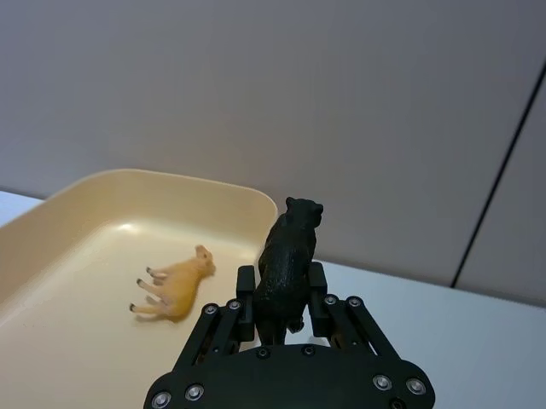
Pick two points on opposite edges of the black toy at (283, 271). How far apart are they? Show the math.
Physical size ≈ 2.5 cm
Opposite edges: (258, 267), (308, 275)
Size in the image = √((308 − 258)² + (275 − 267)²) = 51 px
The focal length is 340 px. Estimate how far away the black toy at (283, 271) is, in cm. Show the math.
Depth = focal length × physical size ÷ size in the image = 340 × 2.5 ÷ 51 = 16.7 cm
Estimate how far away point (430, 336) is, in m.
0.318
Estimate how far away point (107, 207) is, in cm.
43.0
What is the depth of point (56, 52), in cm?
36.5
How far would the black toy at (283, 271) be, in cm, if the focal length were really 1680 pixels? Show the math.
Depth = focal length × physical size ÷ size in the image = 1680 × 2.5 ÷ 51 = 82.4 cm
